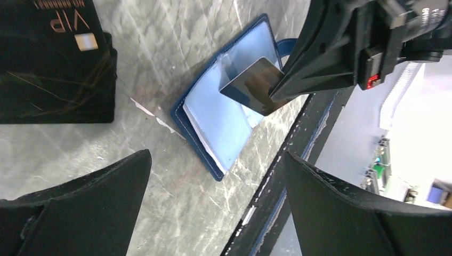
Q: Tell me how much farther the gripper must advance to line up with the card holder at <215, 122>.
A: About 6.7 centimetres
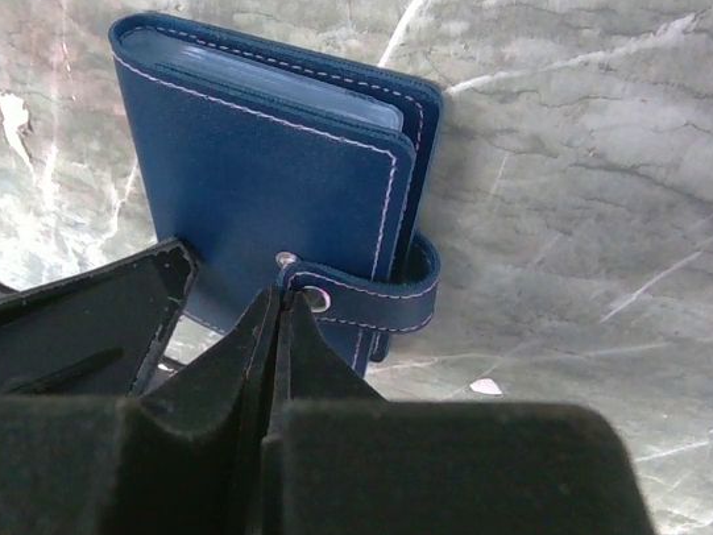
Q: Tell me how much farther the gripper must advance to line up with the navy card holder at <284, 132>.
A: About 0.9 centimetres
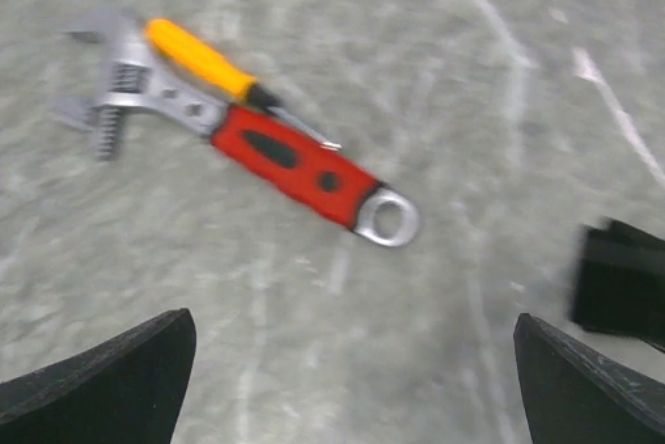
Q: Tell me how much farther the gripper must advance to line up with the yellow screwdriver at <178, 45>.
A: About 23.6 centimetres
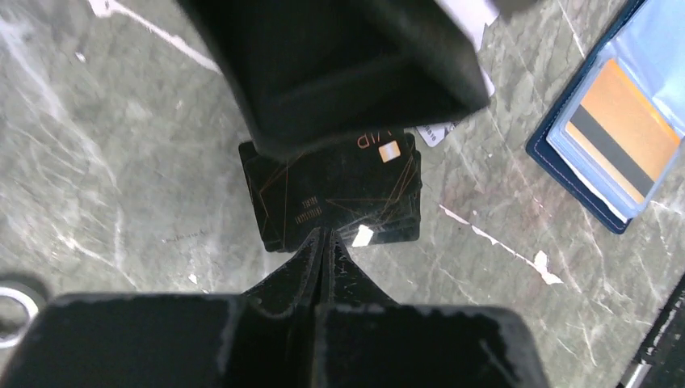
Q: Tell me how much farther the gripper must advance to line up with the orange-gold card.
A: About 9.5 centimetres
